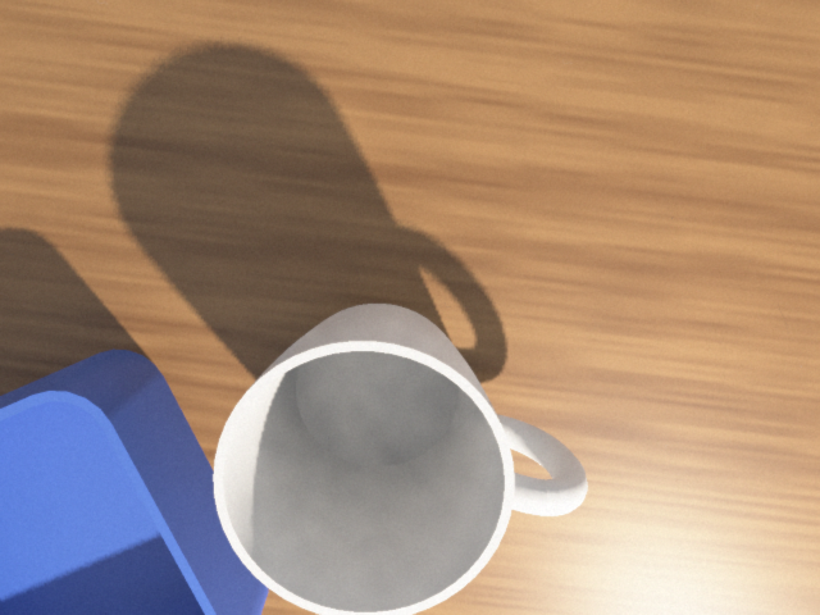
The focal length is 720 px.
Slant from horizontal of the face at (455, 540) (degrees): 87
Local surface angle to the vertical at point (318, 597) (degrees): 3
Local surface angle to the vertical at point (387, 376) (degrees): 90
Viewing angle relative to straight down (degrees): 12
